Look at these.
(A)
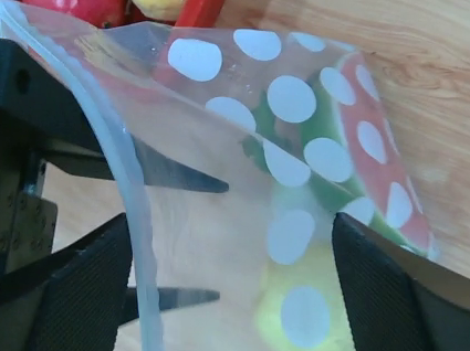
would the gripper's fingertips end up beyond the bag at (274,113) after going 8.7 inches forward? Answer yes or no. Yes.
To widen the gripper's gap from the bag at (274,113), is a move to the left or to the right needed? Left.
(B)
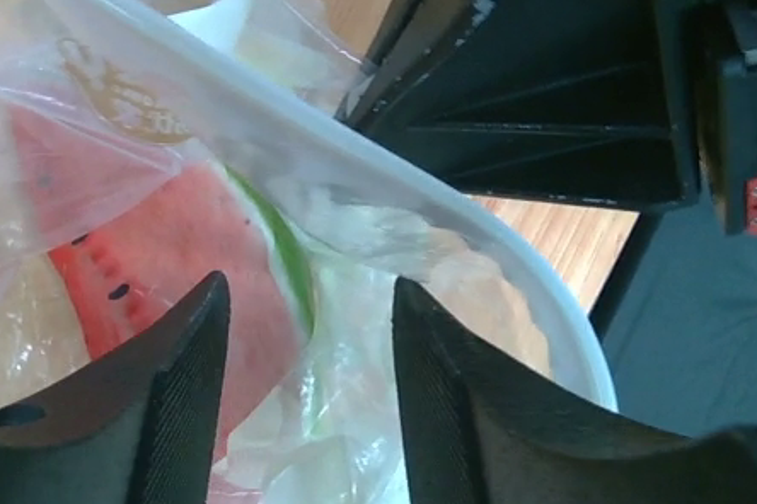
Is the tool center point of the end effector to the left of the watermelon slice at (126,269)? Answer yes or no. No.
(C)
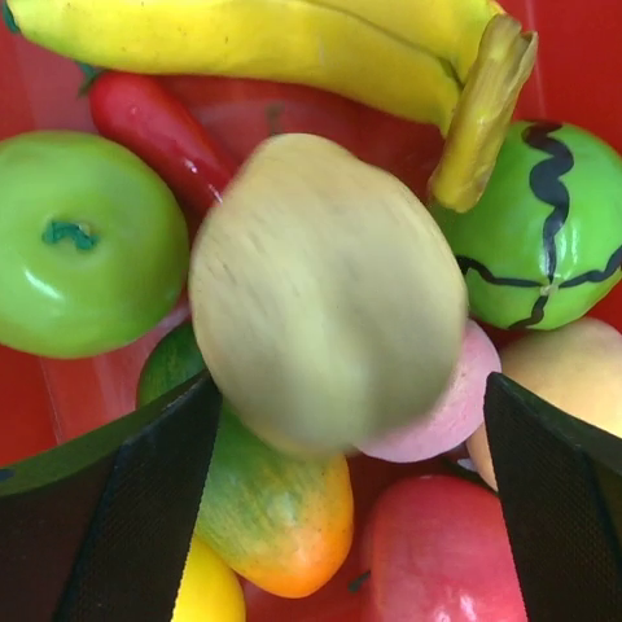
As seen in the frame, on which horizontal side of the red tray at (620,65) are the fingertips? Left.
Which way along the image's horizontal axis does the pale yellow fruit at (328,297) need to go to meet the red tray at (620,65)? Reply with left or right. Right.
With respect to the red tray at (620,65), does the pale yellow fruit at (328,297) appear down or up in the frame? Down.
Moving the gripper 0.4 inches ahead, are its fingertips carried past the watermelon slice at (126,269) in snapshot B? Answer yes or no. No.
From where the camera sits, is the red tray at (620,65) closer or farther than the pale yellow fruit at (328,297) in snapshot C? Farther.
